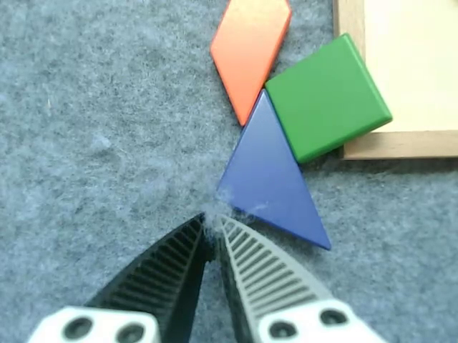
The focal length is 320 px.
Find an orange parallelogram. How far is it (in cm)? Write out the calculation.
Position in the image: (250, 48)
Edges: (212, 40), (272, 66)
Span in pixels = sqrt((272 - 212)^2 + (66 - 40)^2) = 65 px
Real span: about 2.6 cm
Depth = focal length * real span / span in pixels = 320 * 2.6 / 65 = 12.8 cm
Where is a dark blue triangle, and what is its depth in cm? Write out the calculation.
Position in the image: (272, 179)
Edges: (224, 200), (299, 168)
Span in pixels = sqrt((299 - 224)^2 + (200 - 168)^2) = 82 px
Real span: about 3.0 cm
Depth = focal length * real span / span in pixels = 320 * 3.0 / 82 = 11.7 cm
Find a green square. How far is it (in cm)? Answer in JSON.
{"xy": [328, 98], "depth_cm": 11.6}
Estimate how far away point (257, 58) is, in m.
0.125
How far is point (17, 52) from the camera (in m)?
0.144
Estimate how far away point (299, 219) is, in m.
0.119
